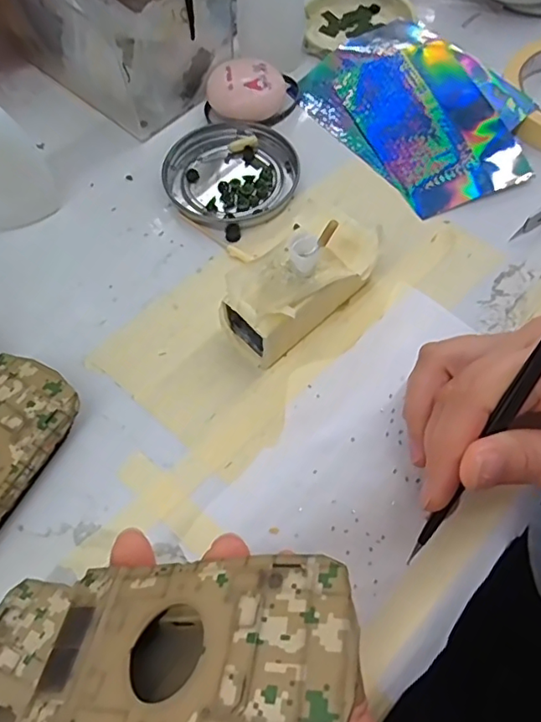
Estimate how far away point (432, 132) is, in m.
0.33
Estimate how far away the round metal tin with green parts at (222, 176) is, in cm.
32.4
